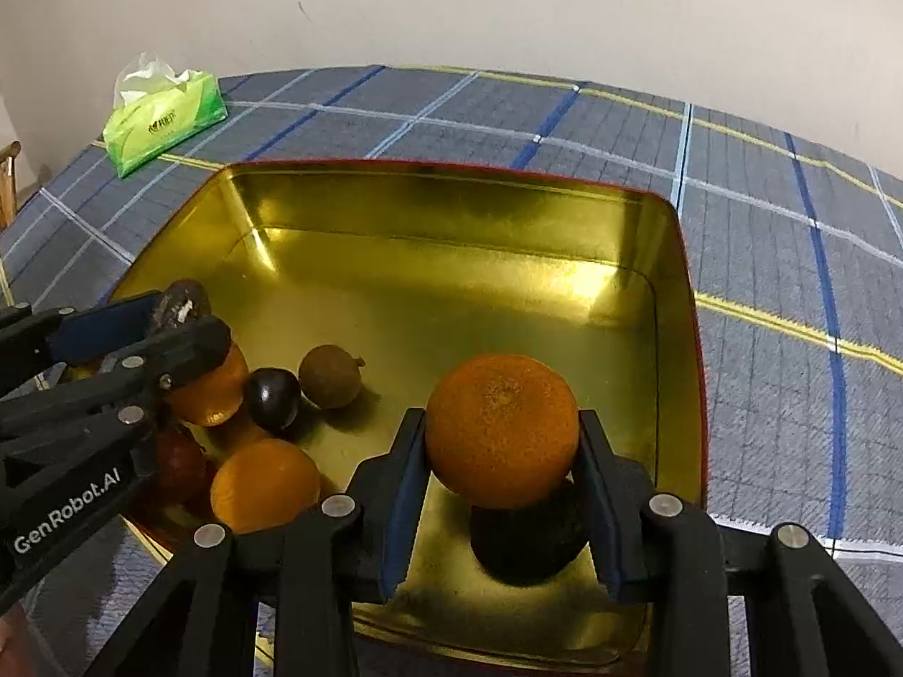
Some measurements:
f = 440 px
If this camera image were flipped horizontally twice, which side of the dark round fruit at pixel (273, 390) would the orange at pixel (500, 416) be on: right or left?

Right

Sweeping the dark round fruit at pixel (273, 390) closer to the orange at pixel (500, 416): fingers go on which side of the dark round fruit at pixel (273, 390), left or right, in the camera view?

Left

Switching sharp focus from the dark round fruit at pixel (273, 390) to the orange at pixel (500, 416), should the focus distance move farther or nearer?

Nearer

